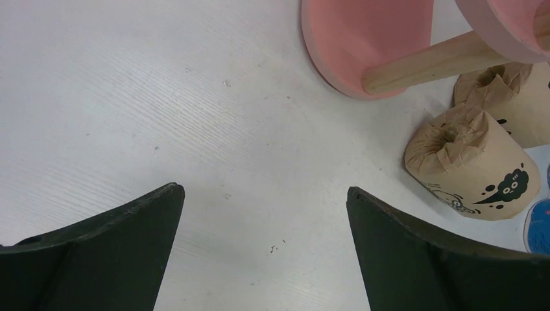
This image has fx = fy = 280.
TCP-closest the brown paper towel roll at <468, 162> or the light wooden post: the light wooden post
